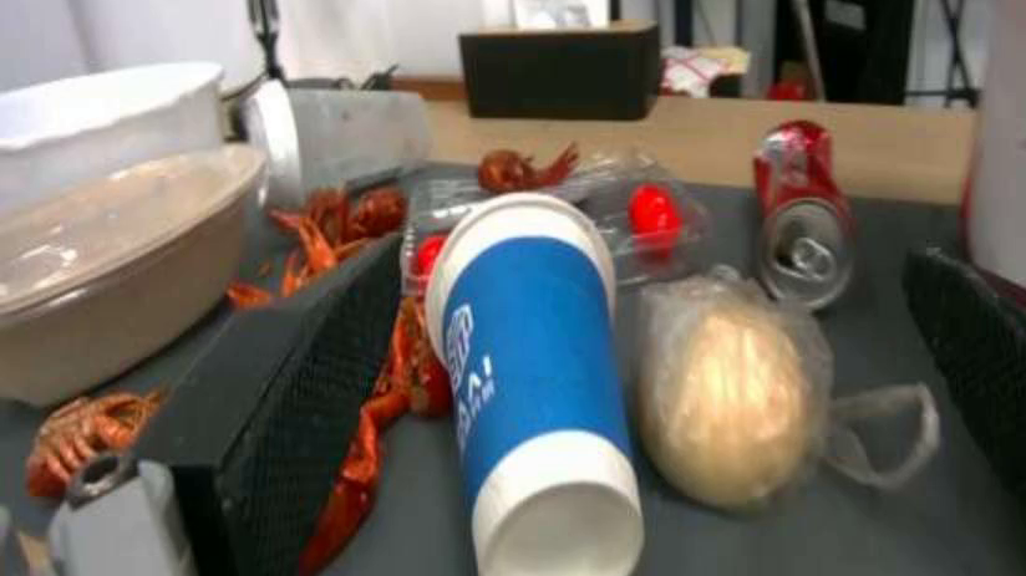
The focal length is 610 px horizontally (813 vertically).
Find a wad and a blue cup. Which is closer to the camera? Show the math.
Wad: at (730, 393), depth ~ 24.3 cm
Blue cup: at (536, 378), depth ~ 21.8 cm
Depths: 21.8 < 24.3
Closer to the camera: blue cup
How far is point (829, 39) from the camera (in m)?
2.322
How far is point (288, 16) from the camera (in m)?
0.946
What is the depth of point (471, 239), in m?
0.272
